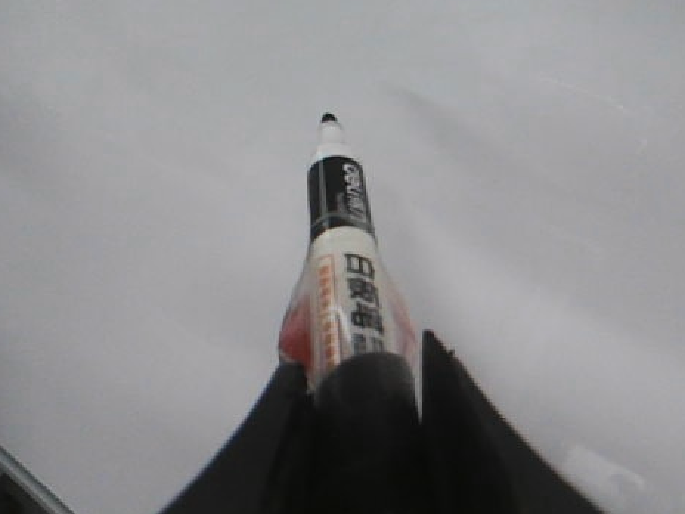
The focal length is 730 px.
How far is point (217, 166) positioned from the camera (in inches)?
12.40

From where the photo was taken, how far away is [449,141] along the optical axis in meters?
0.26

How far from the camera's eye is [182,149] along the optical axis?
324 mm

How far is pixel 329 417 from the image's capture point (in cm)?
9.9

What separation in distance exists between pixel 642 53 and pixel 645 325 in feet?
0.29

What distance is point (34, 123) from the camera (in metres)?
0.38

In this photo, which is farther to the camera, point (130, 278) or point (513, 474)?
point (130, 278)

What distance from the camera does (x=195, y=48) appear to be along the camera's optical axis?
1.022 ft

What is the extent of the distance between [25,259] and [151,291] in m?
0.11

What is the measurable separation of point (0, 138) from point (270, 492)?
1.226 ft

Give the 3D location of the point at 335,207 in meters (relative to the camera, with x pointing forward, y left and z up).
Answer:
(0.155, 0.001, 0.011)

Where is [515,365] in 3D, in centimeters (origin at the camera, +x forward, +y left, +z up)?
(26.2, -6.2, -3.9)

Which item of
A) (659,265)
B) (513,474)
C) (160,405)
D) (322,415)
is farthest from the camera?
(160,405)

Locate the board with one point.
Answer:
(598, 104)

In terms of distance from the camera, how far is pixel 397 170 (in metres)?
0.27

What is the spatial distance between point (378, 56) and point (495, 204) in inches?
2.77

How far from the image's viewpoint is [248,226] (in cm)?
31.1

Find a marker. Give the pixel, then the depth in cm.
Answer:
[341,266], 13.9 cm

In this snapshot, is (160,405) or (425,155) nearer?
(425,155)
